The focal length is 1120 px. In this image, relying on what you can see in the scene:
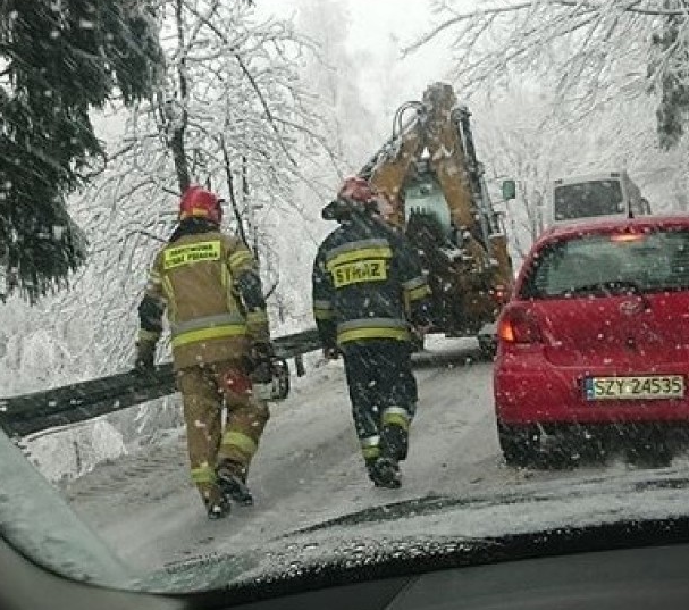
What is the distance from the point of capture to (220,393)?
6.76m

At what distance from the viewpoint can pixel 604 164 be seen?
25.3 m

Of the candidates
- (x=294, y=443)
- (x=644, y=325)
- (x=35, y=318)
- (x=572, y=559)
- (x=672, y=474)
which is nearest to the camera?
(x=572, y=559)

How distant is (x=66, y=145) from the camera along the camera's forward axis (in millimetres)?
7923

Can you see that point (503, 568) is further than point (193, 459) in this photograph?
No

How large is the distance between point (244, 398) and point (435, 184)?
8.87 m

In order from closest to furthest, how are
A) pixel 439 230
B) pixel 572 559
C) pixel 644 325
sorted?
pixel 572 559
pixel 644 325
pixel 439 230

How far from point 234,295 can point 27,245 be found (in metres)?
2.04

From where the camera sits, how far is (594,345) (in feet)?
20.8

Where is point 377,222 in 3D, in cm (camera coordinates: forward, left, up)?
(678, -20, 50)

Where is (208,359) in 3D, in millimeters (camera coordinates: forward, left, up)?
(6587, 800, -319)

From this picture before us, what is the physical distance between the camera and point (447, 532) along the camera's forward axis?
2.30 metres

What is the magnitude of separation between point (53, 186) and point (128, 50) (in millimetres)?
1186

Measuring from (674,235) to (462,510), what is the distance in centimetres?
432

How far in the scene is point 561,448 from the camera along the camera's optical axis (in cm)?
685

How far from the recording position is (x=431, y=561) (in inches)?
83.8

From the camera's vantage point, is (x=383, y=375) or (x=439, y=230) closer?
(x=383, y=375)

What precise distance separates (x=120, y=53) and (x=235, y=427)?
315 cm

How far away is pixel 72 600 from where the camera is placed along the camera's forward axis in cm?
174

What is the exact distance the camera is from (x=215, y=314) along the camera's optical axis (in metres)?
6.57

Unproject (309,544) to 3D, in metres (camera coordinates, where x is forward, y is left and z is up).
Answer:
(2.46, 0.08, -0.52)

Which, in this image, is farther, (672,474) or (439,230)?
(439,230)

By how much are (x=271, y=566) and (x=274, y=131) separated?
15.6 meters
